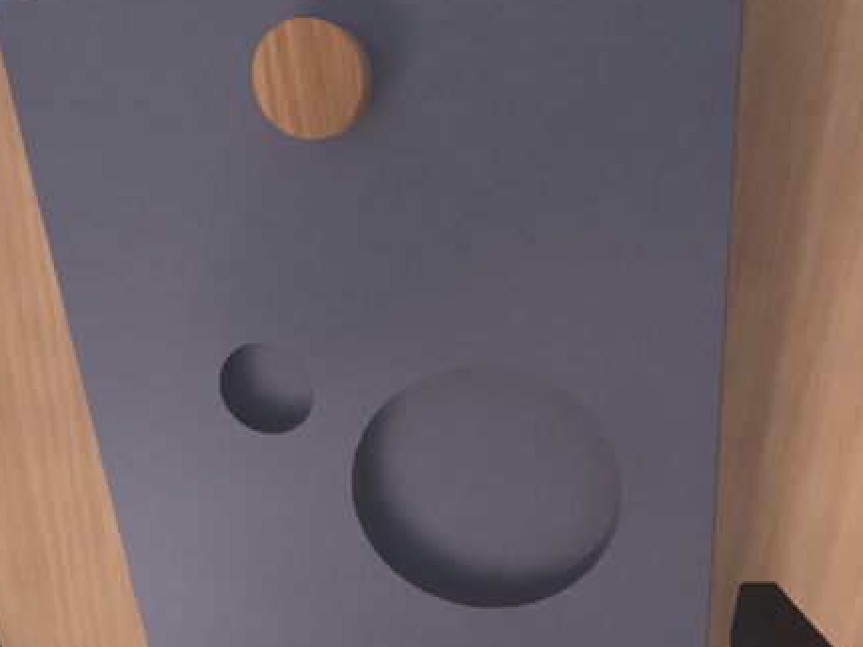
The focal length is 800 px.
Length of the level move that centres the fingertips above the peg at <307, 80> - 3 inches
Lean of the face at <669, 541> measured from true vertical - 90°
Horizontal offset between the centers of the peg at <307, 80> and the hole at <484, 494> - 3 inches
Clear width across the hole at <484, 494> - 2 inches
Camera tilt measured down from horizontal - 72°
